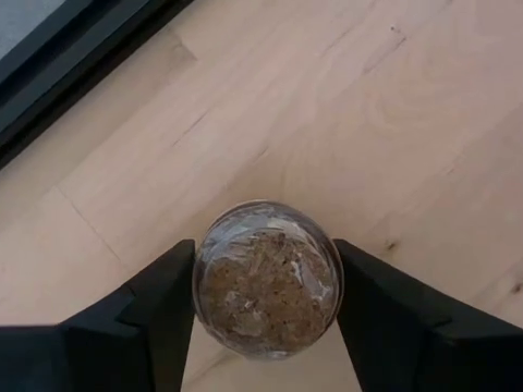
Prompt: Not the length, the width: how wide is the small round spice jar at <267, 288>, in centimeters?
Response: roughly 3.7 cm

